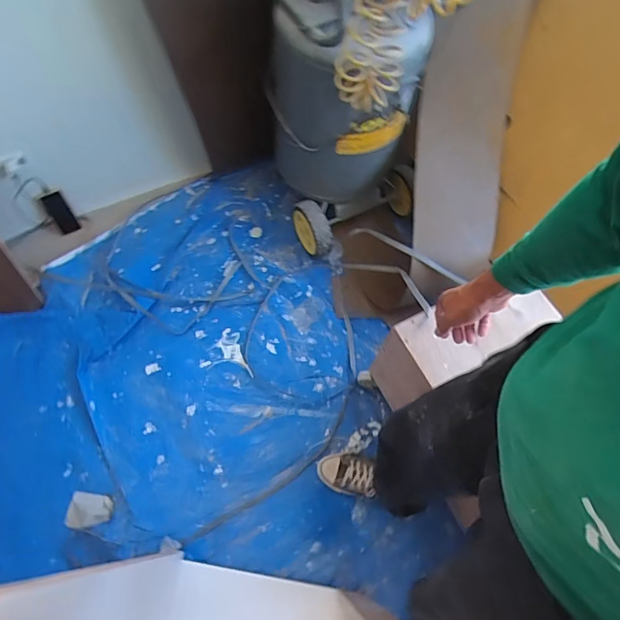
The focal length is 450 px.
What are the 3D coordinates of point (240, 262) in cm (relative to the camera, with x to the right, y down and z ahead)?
(-23.9, -16.1, 153.2)

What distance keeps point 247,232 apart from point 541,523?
4.457 ft

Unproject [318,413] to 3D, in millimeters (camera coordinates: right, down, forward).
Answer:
(26, 308, 1350)

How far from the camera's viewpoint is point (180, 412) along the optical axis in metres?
1.32

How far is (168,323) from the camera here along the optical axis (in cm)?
142.6

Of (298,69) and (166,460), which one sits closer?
(298,69)

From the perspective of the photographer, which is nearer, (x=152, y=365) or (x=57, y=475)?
(x=57, y=475)

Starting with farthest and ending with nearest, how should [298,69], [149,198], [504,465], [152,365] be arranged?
[149,198] > [152,365] > [298,69] > [504,465]

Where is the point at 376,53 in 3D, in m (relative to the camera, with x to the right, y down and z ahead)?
(0.144, -0.556, 0.959)

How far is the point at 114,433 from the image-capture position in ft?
4.18

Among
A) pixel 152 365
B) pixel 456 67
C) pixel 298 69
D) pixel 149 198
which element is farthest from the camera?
pixel 149 198

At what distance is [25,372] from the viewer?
1316 mm

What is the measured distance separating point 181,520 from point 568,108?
1.55m

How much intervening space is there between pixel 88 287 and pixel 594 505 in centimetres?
143.6

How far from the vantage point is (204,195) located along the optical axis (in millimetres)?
1637

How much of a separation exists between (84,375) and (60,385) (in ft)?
0.29

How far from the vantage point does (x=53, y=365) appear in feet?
4.42

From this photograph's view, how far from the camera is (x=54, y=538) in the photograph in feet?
3.74

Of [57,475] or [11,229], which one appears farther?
[11,229]

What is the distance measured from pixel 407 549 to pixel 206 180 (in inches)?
54.57

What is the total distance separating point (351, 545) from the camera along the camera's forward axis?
1.21m

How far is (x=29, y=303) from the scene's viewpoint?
1.38 metres

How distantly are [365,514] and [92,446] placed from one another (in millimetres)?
774
